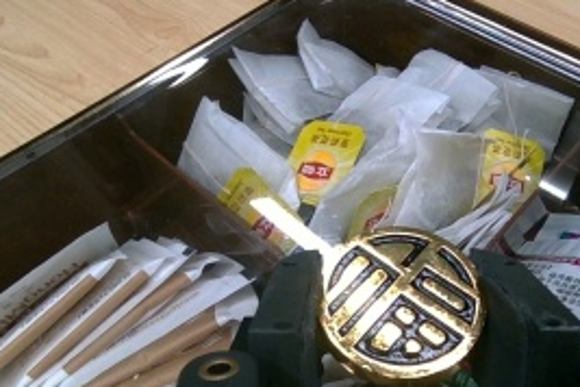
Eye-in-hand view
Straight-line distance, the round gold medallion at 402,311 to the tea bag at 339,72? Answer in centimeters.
13.6 centimeters
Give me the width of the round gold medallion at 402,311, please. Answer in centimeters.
3.0 centimeters
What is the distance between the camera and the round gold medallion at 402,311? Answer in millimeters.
89 millimeters
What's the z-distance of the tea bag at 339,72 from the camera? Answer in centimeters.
19.3 centimeters
